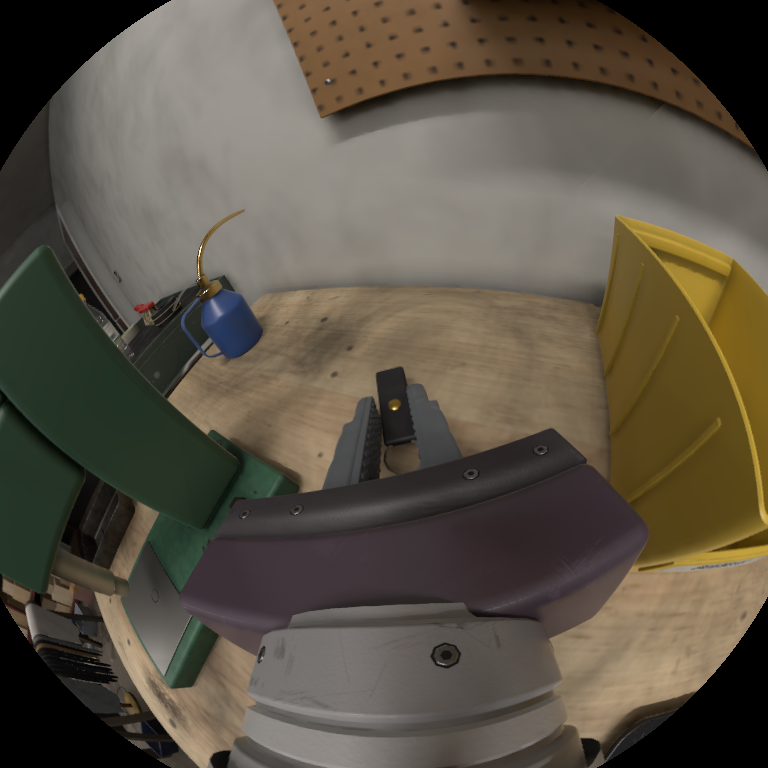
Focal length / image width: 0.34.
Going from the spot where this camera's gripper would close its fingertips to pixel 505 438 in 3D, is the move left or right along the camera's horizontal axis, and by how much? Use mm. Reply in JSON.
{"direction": "right", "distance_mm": 81}

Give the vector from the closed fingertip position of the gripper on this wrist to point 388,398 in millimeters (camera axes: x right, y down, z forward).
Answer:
(-4, -5, 11)

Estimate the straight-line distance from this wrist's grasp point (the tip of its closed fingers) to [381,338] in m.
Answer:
0.122

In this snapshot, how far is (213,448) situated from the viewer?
6.14 inches

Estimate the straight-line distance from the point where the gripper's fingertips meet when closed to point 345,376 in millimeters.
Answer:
93

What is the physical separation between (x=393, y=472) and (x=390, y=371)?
85mm

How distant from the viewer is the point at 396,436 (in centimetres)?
17.3

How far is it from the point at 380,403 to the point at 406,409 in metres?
0.021

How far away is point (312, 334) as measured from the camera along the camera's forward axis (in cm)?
33.3

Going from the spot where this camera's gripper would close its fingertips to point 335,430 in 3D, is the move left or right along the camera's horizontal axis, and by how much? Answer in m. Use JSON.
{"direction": "left", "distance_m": 0.048}

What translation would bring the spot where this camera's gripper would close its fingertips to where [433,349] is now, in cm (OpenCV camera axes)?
(4.2, -4.9, 7.0)

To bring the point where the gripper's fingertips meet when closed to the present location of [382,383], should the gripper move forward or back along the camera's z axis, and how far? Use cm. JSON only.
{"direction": "forward", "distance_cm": 2.3}

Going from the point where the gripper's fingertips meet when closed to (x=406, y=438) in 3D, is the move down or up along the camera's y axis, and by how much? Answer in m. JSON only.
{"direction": "down", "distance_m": 0.020}

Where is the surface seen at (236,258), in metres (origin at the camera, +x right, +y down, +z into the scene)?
(-0.308, -0.262, 0.450)

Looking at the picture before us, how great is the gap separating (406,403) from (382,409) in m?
0.018

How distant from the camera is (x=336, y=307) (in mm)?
363

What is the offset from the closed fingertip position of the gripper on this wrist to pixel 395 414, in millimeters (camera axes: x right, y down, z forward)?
(1, 6, 0)

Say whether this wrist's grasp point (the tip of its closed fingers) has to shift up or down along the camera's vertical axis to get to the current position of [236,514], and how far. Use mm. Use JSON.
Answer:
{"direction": "down", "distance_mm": 28}

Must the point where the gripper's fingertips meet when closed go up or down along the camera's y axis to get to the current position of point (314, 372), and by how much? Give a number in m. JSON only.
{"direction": "up", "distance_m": 0.028}

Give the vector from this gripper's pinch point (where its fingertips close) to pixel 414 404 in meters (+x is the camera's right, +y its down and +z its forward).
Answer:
(0.010, -0.004, -0.038)
